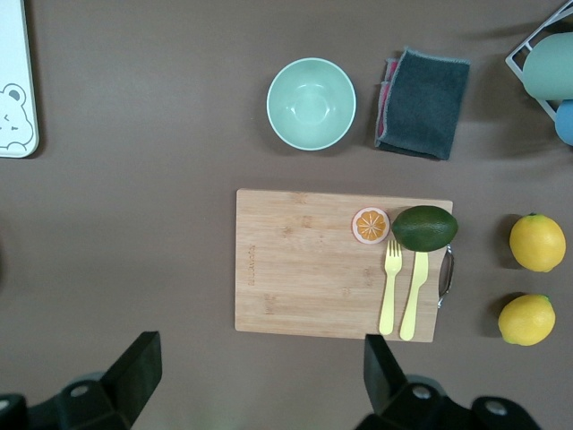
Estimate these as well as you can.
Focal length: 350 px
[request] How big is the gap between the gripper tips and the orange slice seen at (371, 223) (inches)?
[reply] 15.4 inches.
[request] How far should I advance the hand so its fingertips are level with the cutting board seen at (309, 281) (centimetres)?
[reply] 38.3 centimetres.
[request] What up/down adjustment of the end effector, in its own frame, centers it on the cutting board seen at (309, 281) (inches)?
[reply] 3.5 inches down.
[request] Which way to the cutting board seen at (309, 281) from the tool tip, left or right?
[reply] Right.
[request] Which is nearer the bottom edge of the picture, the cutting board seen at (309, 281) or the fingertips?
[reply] The fingertips.
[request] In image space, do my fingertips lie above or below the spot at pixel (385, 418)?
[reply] Above.
